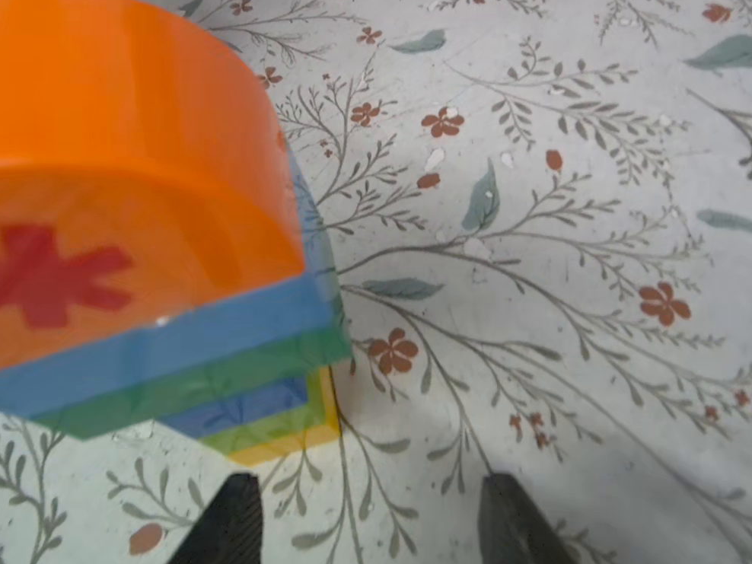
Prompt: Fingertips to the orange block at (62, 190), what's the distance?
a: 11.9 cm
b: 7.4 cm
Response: b

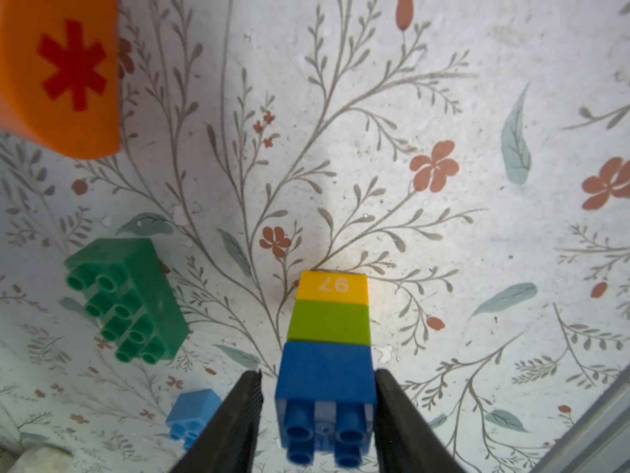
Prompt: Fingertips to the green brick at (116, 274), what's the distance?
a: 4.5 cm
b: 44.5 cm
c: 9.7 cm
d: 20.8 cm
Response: c

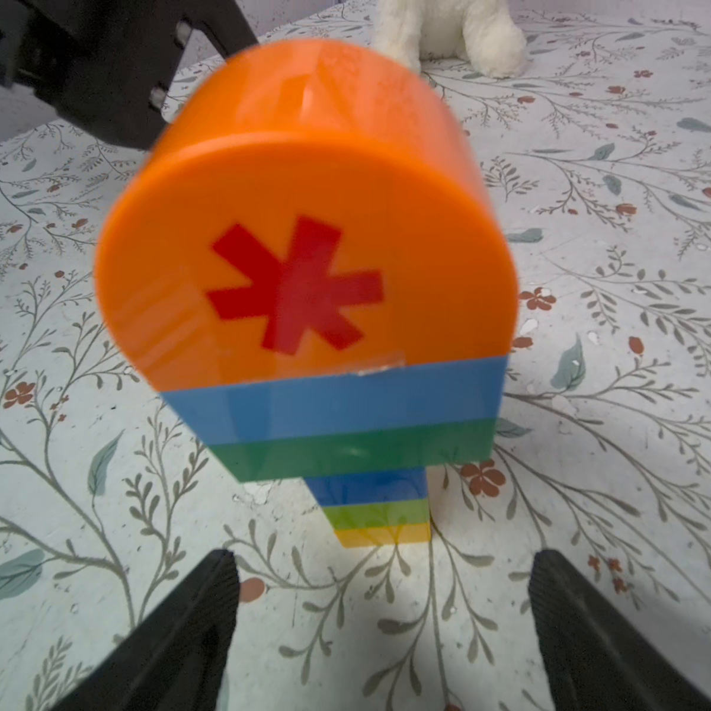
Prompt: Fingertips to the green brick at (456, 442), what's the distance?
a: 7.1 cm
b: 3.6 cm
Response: b

